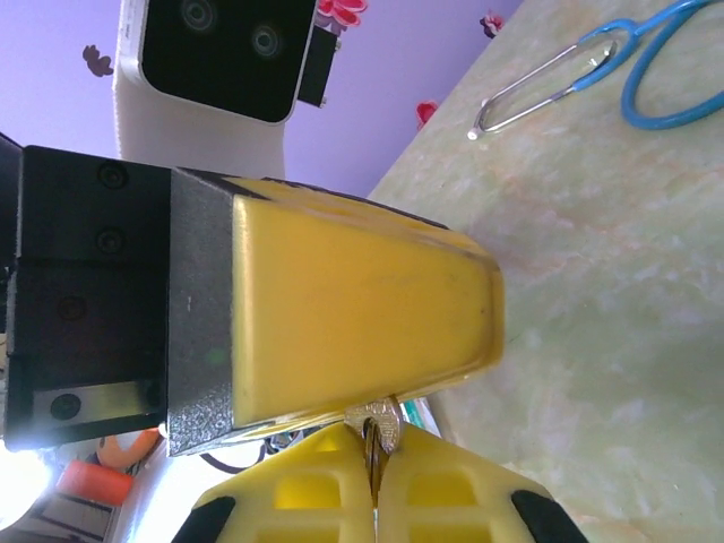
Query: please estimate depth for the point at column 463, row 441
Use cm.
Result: 29.5
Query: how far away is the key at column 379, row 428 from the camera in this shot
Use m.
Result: 0.077
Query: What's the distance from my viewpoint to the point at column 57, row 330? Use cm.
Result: 9.6
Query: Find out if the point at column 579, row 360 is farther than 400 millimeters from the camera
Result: No
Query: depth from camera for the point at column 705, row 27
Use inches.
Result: 13.1
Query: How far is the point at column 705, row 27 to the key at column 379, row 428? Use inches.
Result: 16.6
